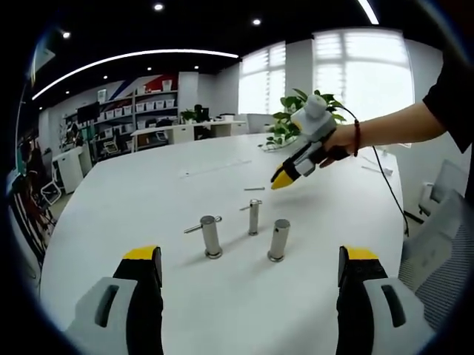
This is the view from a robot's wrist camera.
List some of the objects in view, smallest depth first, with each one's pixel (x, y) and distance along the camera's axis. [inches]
- metal cylindrical pin: [281, 229]; 6.9 in
- white desk: [249, 267]; 7.5 in
- metal cylindrical pin: [213, 249]; 7.8 in
- green potted plant: [284, 132]; 31.1 in
- white desk: [181, 133]; 105.1 in
- white storage box: [127, 109]; 136.3 in
- white storage box: [149, 106]; 152.5 in
- white storage box: [167, 84]; 156.2 in
- white storage box: [159, 104]; 159.4 in

